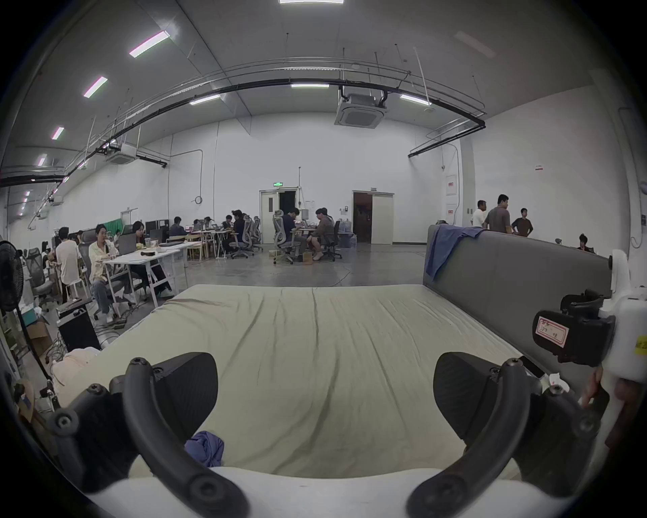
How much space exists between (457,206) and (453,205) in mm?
250

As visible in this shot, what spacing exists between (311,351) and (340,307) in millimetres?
447

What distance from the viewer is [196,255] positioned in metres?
4.75

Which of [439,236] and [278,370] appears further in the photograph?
[439,236]

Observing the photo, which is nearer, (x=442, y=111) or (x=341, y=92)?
(x=341, y=92)

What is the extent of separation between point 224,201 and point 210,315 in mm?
7173

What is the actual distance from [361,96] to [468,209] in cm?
597.1

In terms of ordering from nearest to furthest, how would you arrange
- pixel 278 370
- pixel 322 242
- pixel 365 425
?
pixel 365 425 → pixel 278 370 → pixel 322 242

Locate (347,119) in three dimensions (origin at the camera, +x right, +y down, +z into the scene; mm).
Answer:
(545, -3157, 3577)

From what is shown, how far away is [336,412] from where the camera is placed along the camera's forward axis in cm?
44.6

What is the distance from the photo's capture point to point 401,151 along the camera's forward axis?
669.6 centimetres

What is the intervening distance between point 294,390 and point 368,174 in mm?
7614

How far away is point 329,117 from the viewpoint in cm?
625.8

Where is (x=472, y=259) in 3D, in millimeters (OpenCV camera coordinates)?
(871, -1, 904)

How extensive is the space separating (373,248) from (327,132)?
481.5 centimetres

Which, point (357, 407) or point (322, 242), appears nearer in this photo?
point (357, 407)

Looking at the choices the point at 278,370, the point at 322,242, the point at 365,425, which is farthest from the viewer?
the point at 322,242

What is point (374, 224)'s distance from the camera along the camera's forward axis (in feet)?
24.12

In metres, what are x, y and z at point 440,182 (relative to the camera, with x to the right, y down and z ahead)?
(5.175, -3.406, 7.038)

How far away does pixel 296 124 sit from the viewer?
6.27 metres

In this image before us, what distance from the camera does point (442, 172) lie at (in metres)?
6.96

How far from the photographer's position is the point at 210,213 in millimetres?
6804

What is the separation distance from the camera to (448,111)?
4485 mm
